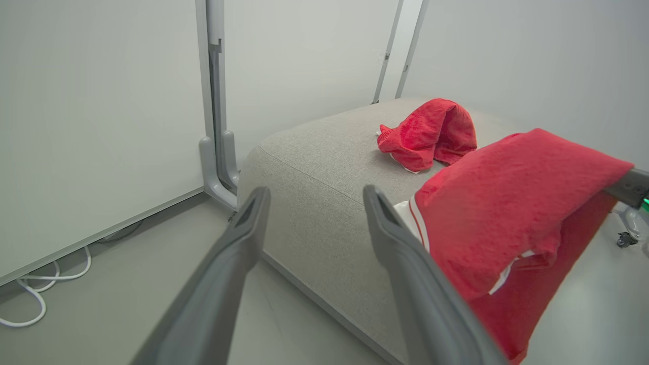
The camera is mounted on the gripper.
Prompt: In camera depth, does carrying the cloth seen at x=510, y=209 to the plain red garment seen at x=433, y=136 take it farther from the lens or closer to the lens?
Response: farther

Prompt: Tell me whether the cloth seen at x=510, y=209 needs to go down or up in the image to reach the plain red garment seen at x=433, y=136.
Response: up

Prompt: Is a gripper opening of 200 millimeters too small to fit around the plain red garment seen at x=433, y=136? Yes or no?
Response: no

